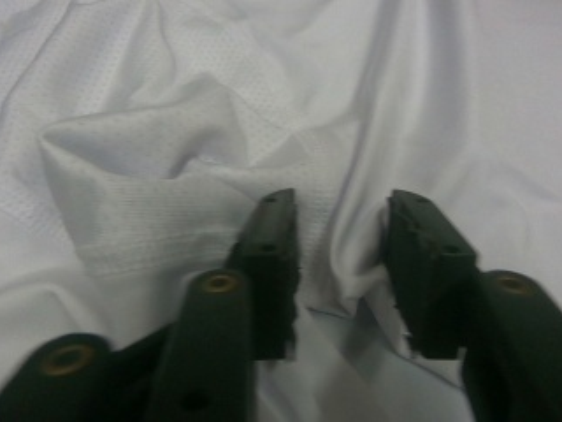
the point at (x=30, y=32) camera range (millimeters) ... 150
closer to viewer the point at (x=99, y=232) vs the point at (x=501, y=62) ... point at (x=99, y=232)
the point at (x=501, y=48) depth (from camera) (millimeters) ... 160
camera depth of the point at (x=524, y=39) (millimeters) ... 161
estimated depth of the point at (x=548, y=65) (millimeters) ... 154
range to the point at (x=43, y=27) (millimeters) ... 151
